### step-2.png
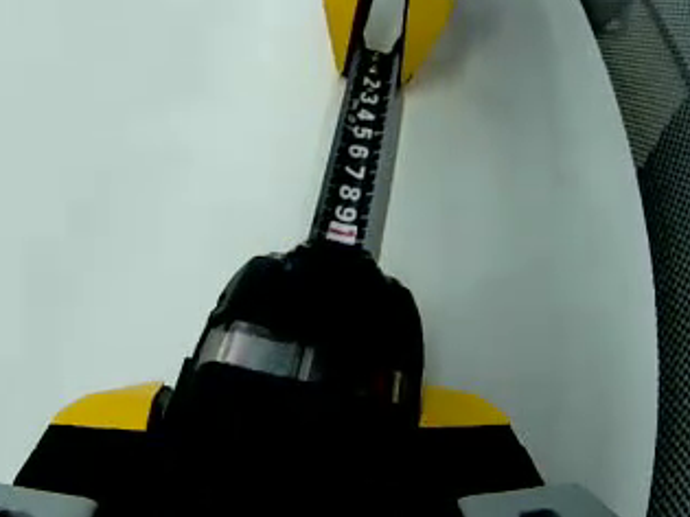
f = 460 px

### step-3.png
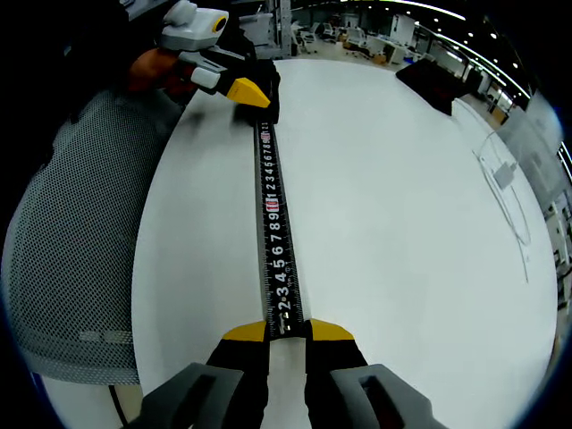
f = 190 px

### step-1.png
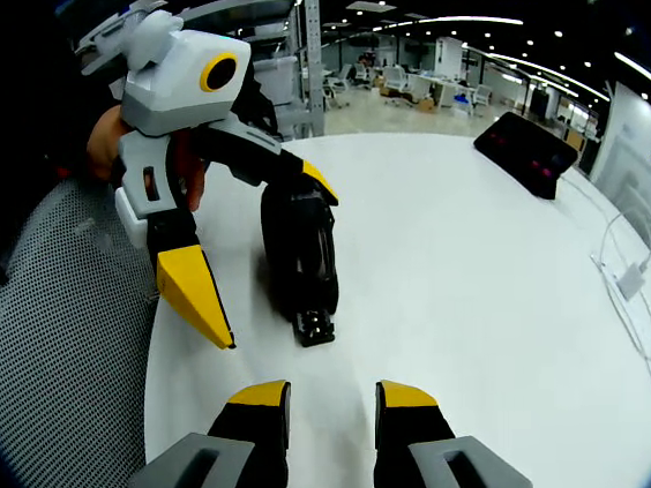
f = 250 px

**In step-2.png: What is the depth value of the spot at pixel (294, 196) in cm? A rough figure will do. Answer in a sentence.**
Seen from the camera, the spot at pixel (294, 196) lies at a depth of 19 cm.

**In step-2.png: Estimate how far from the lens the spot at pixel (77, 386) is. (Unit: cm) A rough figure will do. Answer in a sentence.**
The depth of the spot at pixel (77, 386) is 15 cm.

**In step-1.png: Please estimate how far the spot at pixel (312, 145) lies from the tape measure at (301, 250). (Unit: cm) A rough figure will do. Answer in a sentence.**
The direct distance between the spot at pixel (312, 145) and the tape measure at (301, 250) works out to 37 cm.

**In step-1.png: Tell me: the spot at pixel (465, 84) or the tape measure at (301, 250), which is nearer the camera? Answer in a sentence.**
Of the spot at pixel (465, 84) and the tape measure at (301, 250), the camera is closer to the tape measure at (301, 250).

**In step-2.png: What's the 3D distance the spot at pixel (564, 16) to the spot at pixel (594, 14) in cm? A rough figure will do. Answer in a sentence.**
A string stretched from the spot at pixel (564, 16) to the spot at pixel (594, 14) would measure 6 cm.

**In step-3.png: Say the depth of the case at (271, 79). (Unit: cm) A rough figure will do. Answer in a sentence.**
The camera sees the case at (271, 79) at a depth of 19 cm.

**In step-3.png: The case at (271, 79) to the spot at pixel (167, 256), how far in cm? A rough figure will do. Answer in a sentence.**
The direct distance between the case at (271, 79) and the spot at pixel (167, 256) works out to 24 cm.

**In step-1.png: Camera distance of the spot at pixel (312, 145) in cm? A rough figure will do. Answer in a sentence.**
The photo places the spot at pixel (312, 145) at a depth of 47 cm.

